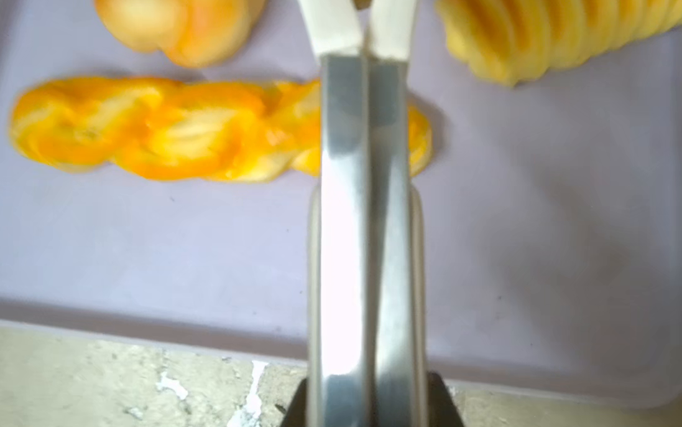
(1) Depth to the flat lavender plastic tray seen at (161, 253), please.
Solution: About 22.3 cm.
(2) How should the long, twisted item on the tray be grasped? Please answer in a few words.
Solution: Gently, across its narrow side.
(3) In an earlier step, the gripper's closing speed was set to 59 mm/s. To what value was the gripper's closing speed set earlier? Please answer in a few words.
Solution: 59 mm/s
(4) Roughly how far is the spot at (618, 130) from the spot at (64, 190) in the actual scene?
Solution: About 29.7 cm.
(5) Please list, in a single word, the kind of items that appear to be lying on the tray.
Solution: Bread
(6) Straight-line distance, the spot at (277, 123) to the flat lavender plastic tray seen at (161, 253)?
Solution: About 8.8 cm.
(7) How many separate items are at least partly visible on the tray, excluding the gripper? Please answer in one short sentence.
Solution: Three items are visible on the tray.
